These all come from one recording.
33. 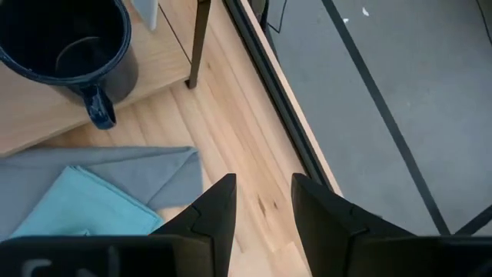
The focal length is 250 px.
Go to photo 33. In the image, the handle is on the left.
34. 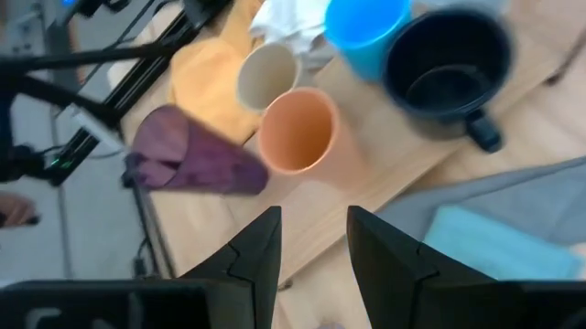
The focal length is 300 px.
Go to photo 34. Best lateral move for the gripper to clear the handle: left.
